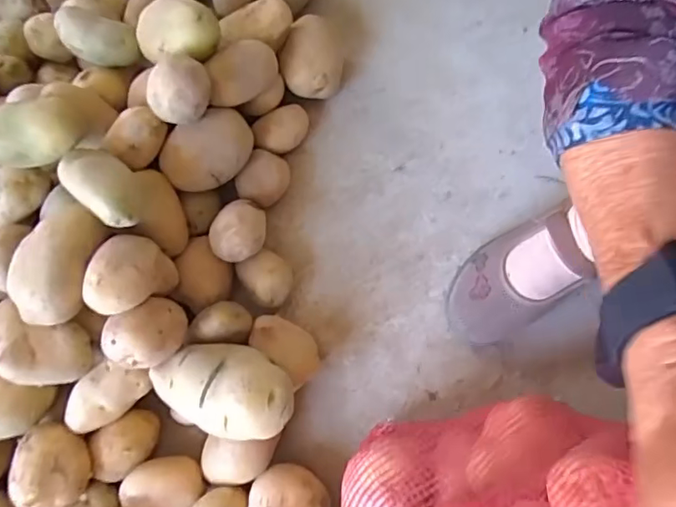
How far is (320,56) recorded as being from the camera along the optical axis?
1.943 ft

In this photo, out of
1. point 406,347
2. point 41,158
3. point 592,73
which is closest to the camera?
point 592,73

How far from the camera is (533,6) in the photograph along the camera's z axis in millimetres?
631

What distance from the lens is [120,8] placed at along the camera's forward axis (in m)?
0.625

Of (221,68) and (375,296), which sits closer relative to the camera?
(221,68)

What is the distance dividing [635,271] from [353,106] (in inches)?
19.34

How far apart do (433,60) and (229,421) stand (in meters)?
0.469

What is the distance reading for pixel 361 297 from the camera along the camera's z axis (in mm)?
586

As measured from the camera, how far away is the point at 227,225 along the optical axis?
0.524 m

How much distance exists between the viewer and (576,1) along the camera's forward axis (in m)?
0.252

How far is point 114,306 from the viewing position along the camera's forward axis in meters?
0.459

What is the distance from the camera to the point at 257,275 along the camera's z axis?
0.556 meters

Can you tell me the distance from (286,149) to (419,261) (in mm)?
198

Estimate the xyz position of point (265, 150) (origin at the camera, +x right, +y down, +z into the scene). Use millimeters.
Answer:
(-80, -115, 594)

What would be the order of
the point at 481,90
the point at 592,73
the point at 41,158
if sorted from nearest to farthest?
the point at 592,73, the point at 41,158, the point at 481,90

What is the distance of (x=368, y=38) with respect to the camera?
2.125 ft

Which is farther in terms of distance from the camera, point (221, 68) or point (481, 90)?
point (481, 90)

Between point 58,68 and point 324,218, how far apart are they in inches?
14.32

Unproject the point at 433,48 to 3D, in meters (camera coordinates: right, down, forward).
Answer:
(0.118, -0.254, 0.641)

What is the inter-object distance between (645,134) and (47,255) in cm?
44.9

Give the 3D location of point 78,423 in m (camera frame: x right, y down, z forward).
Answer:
(-0.239, 0.157, 0.505)

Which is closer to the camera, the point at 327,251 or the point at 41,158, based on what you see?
the point at 41,158

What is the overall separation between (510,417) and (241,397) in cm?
23.1
